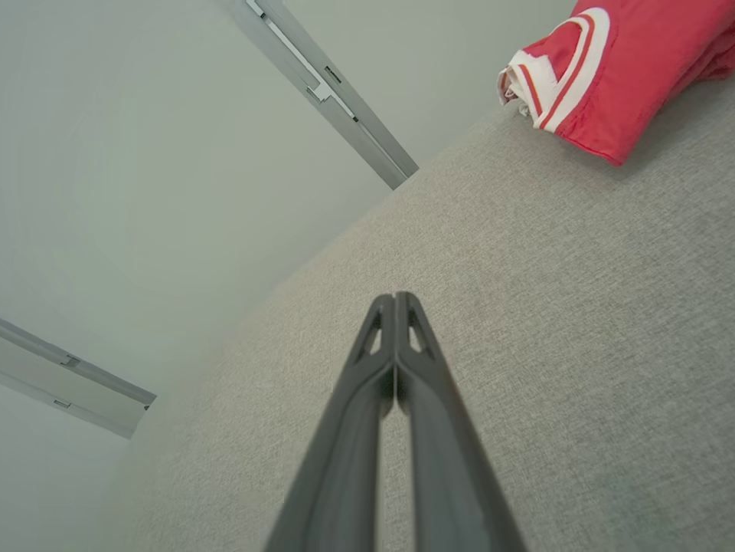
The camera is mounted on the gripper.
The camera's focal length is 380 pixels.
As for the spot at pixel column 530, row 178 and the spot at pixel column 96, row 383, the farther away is the spot at pixel column 96, row 383.
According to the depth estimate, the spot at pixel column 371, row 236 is 0.410 m from the camera.
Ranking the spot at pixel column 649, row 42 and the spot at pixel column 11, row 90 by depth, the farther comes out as the spot at pixel column 11, row 90.
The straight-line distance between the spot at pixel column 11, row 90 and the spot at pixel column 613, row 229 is 0.970 m.
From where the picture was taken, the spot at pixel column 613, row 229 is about 0.201 m away.
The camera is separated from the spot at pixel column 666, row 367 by 0.149 m.
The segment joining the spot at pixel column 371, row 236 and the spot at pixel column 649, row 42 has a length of 0.276 m.
